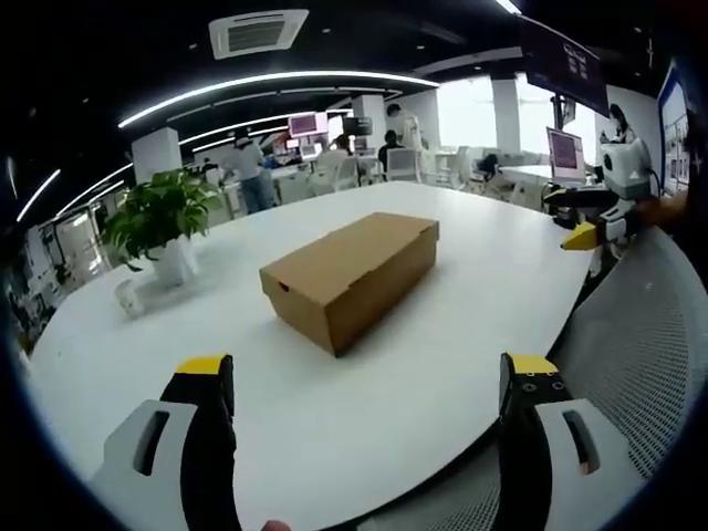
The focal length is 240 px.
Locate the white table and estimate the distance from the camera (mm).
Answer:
(365, 420), 203 mm

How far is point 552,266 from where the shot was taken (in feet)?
1.306

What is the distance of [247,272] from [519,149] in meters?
5.195

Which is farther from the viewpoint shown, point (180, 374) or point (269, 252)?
point (269, 252)

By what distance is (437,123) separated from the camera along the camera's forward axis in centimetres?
513.3

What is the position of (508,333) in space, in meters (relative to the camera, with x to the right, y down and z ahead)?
(0.206, 0.109, 0.277)

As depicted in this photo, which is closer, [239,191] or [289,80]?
[239,191]

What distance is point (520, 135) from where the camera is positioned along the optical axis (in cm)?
354.7

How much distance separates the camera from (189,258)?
0.515 metres

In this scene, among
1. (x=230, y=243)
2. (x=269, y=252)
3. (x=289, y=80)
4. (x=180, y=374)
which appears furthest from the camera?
(x=289, y=80)

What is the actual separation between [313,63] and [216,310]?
16.153 ft

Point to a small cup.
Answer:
[131, 297]

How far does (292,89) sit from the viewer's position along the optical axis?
14.518ft

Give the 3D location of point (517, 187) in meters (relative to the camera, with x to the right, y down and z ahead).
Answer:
(1.564, -0.712, 1.957)

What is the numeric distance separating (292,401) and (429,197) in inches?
36.30

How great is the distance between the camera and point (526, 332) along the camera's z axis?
26.9 centimetres

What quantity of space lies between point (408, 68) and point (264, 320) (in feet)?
19.684

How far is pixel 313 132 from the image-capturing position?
3270 millimetres

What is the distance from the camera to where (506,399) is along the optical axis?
2.75 inches
